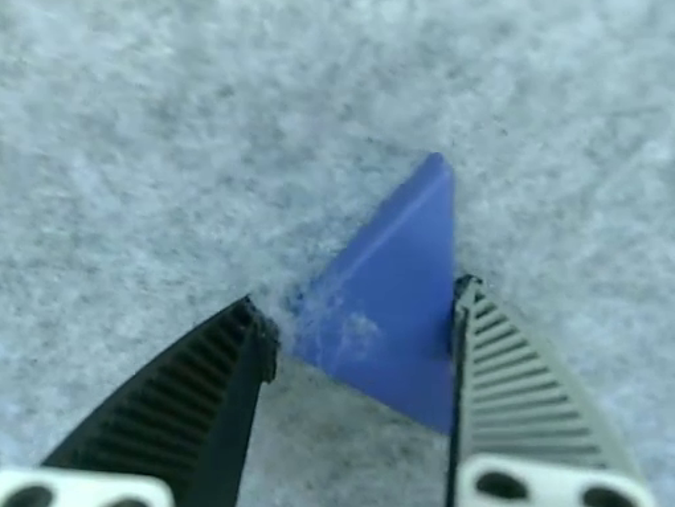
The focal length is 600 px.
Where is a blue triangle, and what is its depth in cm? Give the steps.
Pixel: (376, 314)
Edge pixels: (307, 291), (452, 293)
Span in the image = √((452 - 307)² + (293 - 291)²) = 145 px
Real span ≈ 2.6 cm
Depth = focal length · real span / span in the image = 600 · 2.6 / 145 = 10.8 cm
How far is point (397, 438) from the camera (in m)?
0.13
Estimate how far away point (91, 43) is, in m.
0.09
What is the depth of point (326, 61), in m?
0.09
